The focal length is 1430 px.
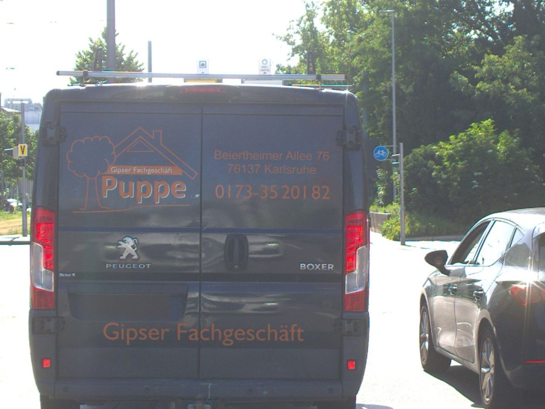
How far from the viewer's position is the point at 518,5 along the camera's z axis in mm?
71727

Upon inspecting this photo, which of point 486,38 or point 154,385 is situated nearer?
point 154,385

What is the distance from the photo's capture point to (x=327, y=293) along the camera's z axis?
8257mm

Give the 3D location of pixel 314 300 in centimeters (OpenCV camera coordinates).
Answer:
(24, 55, 823)

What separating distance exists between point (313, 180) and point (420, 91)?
51.9 meters

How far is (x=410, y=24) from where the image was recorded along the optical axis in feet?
217

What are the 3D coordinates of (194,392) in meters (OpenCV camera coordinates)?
(-0.44, 1.07, 8.17)

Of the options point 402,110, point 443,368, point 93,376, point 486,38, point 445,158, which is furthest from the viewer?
point 486,38

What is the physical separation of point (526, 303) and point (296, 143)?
2.15m

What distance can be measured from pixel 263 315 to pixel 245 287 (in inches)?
7.4

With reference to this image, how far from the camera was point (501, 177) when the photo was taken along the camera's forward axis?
52.8 m

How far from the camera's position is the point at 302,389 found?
27.2 feet

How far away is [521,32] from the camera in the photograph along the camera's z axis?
64760 millimetres

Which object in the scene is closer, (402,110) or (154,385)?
(154,385)

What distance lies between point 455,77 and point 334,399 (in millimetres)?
53160

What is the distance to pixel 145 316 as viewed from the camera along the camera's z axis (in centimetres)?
834

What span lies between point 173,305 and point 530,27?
2267 inches

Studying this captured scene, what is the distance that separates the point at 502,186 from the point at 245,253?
149 ft

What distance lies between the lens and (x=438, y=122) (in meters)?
59.4

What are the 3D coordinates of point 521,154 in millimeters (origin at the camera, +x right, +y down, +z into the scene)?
(9187, -1848, 52979)

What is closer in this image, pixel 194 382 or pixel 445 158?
pixel 194 382

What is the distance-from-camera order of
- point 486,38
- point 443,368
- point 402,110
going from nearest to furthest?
point 443,368, point 402,110, point 486,38

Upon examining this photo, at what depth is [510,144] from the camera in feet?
173
